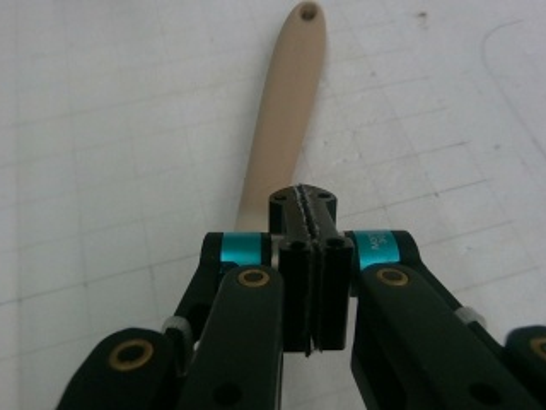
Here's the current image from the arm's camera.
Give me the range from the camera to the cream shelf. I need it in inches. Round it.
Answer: I don't see a cream shelf.
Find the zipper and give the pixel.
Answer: I can't spot any zipper.
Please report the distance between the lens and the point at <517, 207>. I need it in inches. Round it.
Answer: 6 inches
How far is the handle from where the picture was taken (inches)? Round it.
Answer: 6 inches
